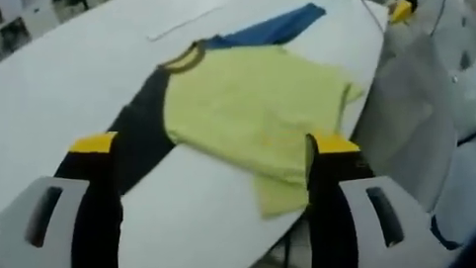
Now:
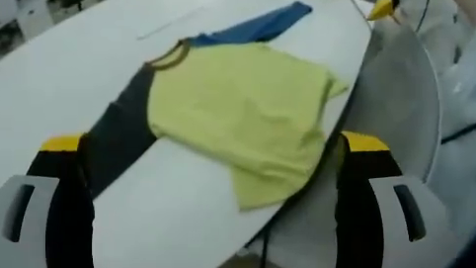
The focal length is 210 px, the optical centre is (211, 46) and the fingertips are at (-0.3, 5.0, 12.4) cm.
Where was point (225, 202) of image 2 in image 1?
[248, 208]
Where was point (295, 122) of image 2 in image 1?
[315, 127]
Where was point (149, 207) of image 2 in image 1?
[170, 215]
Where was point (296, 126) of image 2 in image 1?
[317, 131]
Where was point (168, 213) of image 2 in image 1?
[190, 221]
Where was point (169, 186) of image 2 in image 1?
[190, 194]
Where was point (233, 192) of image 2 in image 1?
[256, 198]
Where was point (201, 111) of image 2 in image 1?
[220, 116]
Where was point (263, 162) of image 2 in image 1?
[287, 169]
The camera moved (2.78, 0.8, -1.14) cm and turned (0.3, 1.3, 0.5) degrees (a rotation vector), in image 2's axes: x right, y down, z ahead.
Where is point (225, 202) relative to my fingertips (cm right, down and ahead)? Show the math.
In image 1: (248, 208)
Lens distortion: too large to triangulate
Estimated depth ≈ 23.0 cm
Right of the camera ≈ 1.9 cm
Down from the camera ≈ 21.2 cm
Offset = (right, down, depth) − fingertips = (1.9, 21.2, 23.0) − (-0.3, 5.0, 12.4) = (2.2, 16.2, 10.6) cm
Would the fingertips close on that exact spot? no
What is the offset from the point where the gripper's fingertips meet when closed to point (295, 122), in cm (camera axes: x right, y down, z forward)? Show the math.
In image 1: (315, 127)
Lens distortion: too large to triangulate
Estimated depth ≈ 31.9 cm
Right of the camera ≈ 14.2 cm
Down from the camera ≈ 12.7 cm
Offset = (right, down, depth) − fingertips = (14.2, 12.7, 31.9) − (-0.3, 5.0, 12.4) = (14.5, 7.7, 19.5) cm
Would the fingertips close on that exact spot? no
